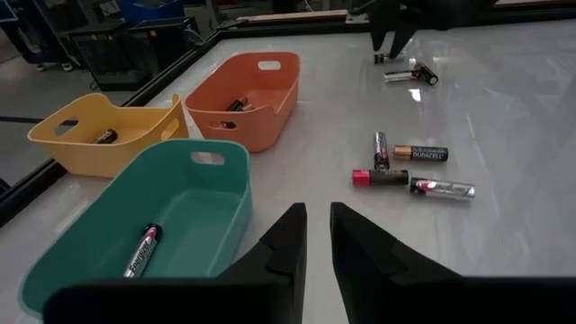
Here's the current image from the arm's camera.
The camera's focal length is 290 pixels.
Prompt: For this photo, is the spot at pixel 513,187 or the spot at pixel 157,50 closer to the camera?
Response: The spot at pixel 513,187

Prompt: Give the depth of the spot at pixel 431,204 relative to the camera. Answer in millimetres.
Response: 249 mm

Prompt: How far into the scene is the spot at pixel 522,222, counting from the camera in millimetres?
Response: 225 mm

